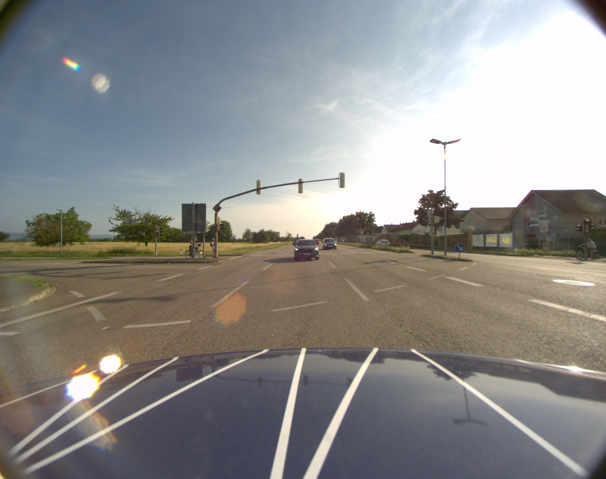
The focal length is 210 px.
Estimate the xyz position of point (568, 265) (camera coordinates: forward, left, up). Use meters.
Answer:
(12.97, -16.09, -1.45)

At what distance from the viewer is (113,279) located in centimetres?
1004

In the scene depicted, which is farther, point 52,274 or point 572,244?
point 572,244

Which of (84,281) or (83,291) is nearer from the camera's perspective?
(83,291)

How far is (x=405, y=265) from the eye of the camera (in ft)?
39.3

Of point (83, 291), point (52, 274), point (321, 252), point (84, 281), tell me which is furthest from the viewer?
point (321, 252)

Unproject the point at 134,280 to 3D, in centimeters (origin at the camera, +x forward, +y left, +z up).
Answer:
(959, 765, -174)

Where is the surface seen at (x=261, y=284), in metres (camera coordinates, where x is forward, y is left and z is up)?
(8.09, 1.62, -1.63)

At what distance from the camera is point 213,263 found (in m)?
15.1

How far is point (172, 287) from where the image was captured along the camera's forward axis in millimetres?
8002

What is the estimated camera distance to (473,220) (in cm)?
5404

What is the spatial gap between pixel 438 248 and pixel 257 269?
3020cm

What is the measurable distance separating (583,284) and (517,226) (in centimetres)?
4984

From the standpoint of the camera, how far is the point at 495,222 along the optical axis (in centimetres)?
4973

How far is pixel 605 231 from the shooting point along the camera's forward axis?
107 feet

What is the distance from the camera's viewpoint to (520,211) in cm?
4223

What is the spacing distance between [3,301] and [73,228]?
47.5 meters

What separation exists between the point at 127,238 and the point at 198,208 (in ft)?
98.2

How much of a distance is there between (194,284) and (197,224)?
32.2 ft

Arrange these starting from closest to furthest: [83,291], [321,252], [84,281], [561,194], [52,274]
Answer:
[83,291] → [84,281] → [52,274] → [321,252] → [561,194]

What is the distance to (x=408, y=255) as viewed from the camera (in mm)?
18062

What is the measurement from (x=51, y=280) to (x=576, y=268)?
2642cm

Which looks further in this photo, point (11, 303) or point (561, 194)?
point (561, 194)
